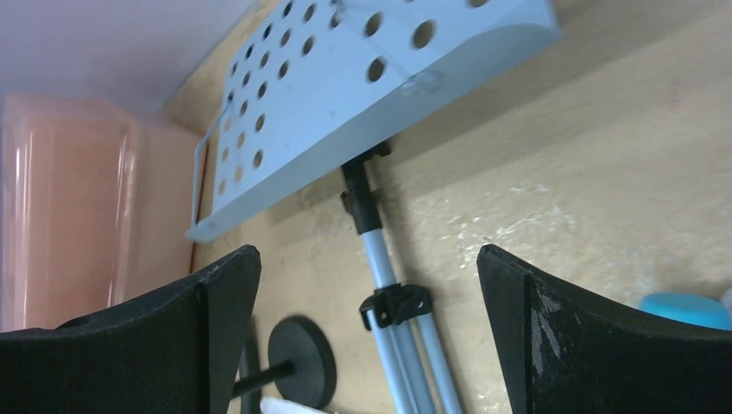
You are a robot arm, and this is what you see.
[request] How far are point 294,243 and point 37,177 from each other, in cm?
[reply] 30.8 cm
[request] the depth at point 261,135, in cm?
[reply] 38.8 cm
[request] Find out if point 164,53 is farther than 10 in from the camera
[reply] yes
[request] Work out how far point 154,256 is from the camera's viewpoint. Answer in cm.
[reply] 55.0 cm
